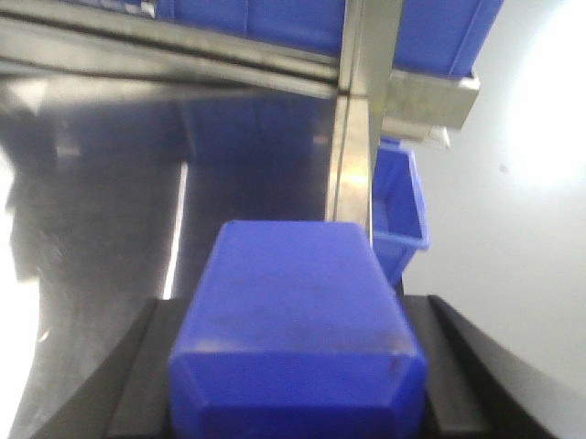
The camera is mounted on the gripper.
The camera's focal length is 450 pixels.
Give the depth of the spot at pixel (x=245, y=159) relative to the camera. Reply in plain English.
487 mm, roughly.
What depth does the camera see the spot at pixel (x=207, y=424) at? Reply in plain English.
67 mm or so.
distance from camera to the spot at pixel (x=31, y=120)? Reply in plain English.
Close to 535 mm.
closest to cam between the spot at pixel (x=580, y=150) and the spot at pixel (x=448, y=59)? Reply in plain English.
It looks like the spot at pixel (x=448, y=59) is nearer.
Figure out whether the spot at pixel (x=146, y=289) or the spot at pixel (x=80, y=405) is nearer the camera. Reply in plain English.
The closer one is the spot at pixel (x=80, y=405).
